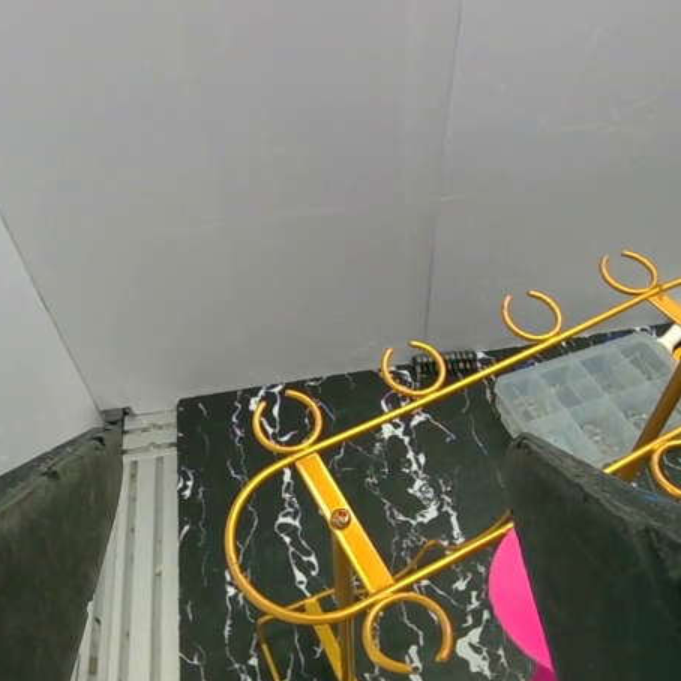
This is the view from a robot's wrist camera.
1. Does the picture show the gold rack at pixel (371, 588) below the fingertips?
Yes.
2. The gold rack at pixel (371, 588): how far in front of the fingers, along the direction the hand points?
2.0 cm forward.
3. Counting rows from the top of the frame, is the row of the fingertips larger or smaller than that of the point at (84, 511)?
Smaller.
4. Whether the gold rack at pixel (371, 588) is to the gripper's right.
yes
